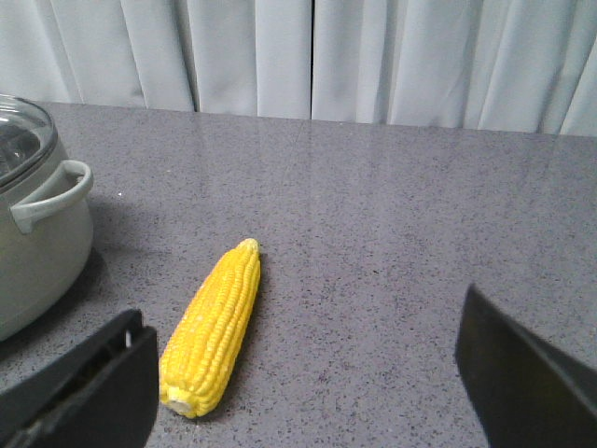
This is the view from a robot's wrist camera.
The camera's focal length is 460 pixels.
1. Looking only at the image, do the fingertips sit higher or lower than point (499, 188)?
lower
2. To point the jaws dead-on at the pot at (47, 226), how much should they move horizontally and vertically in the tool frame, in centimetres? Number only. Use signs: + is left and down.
[+19.9, +6.5]
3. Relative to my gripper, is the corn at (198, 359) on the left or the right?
left
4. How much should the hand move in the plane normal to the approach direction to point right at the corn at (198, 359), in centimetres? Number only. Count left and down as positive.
[+7.1, +13.4]
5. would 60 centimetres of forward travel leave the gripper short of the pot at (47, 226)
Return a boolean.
false
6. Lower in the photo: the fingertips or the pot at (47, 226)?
the fingertips
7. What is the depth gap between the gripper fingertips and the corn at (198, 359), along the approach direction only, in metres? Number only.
0.163
